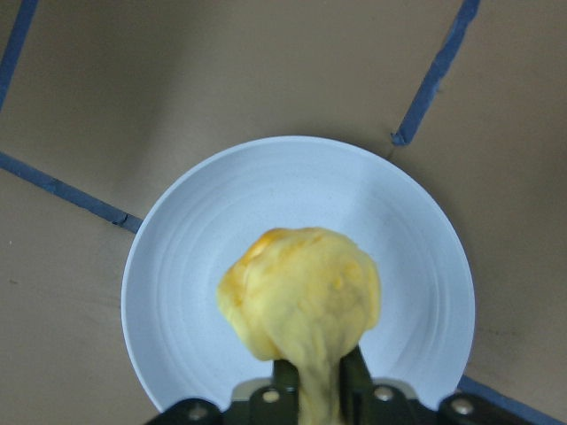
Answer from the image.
A string stretched from pixel (305, 332) to pixel (347, 122) would measure 14.8 cm.
Relative to the camera, pixel (244, 326) sits at a depth of 14.5 cm.
The camera sees pixel (465, 237) at a depth of 24.7 cm.
The straight-line distance between pixel (124, 284) and pixel (340, 395) is 15.3 cm.
The camera is separated from pixel (263, 403) by 11.1 cm.
Between pixel (124, 284) and pixel (340, 395), the one closer to the camera is pixel (340, 395).
